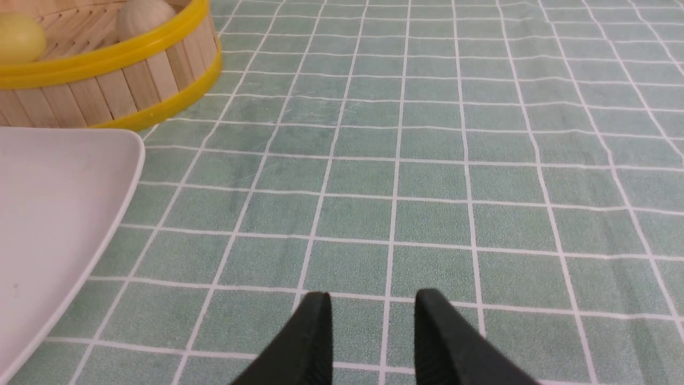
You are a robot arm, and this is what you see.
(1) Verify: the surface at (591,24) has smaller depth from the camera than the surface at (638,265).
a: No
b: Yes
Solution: a
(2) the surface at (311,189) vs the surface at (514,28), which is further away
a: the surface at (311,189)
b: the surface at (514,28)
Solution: b
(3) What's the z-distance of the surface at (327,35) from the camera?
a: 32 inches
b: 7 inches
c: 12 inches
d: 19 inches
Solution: d
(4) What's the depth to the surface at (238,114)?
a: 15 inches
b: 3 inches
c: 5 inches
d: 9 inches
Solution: a
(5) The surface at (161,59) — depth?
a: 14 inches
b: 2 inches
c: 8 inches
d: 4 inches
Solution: a
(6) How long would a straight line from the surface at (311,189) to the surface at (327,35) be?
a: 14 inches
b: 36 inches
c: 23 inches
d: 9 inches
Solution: d
